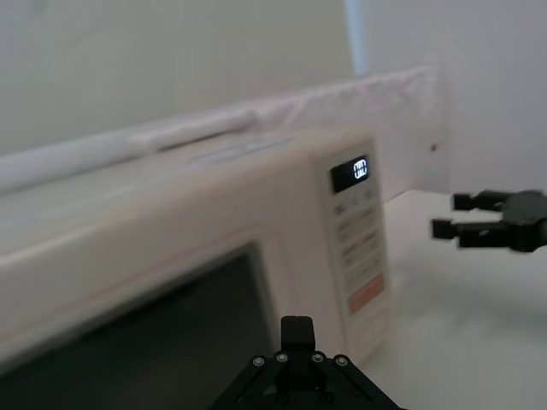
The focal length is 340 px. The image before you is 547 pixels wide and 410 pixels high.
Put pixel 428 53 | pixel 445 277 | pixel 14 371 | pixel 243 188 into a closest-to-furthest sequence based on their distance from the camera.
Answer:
1. pixel 14 371
2. pixel 243 188
3. pixel 445 277
4. pixel 428 53

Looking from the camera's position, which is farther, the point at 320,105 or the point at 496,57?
the point at 496,57

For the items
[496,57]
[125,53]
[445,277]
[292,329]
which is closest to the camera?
[292,329]

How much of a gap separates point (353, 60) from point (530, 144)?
18.45 inches

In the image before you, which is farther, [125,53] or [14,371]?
[125,53]

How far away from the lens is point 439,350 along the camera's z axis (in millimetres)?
366

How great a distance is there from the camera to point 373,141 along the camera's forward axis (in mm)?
318

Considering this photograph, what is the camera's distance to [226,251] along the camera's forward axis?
0.245 metres

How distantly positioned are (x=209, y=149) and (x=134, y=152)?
14.1 cm

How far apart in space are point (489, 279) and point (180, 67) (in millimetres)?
601

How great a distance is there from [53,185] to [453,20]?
2.827ft

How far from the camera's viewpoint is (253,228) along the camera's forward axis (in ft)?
0.833

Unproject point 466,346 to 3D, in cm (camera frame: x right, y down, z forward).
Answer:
(20.6, 15.3, 36.4)

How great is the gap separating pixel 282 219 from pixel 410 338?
0.792ft

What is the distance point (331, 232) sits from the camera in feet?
0.989

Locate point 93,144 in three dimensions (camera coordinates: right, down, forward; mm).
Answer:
(-240, -80, 442)

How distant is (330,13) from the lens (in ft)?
2.705

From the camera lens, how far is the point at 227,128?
0.538 meters

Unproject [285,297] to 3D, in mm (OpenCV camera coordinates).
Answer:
(8, 77, 283)

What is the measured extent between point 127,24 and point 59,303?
0.513m

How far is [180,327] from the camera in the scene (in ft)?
0.775

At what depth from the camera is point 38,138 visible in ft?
1.586

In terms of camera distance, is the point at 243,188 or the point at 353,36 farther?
the point at 353,36
